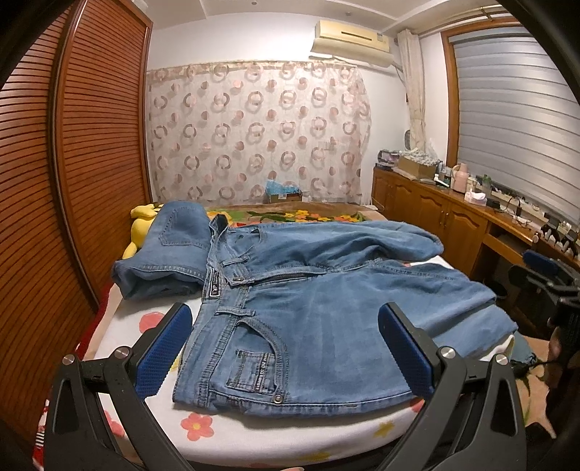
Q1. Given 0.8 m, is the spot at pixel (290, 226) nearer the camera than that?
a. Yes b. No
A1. a

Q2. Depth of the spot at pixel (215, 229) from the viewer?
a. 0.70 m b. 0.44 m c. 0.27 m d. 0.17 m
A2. b

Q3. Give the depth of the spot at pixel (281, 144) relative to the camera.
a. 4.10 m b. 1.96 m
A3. b

